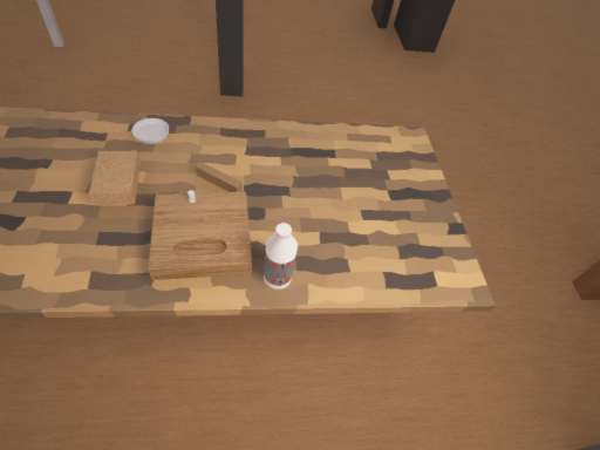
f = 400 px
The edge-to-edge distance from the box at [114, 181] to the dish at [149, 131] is 7.1 cm.
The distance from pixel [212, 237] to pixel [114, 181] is 29.6 cm.
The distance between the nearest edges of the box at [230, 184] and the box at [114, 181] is 14.7 cm.
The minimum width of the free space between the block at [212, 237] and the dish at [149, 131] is 22.7 cm.
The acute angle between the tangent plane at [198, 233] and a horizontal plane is 1 deg.
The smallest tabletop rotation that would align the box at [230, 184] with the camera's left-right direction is 29 deg.
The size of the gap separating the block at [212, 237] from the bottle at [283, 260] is 2.8 cm.
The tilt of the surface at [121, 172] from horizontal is 0 deg.
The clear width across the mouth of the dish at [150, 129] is 9.7 cm.
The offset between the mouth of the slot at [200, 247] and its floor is 1.6 cm.
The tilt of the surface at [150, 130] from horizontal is 1 deg.
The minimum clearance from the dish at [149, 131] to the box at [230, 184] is 15.7 cm.
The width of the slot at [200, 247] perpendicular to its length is 4.1 cm.
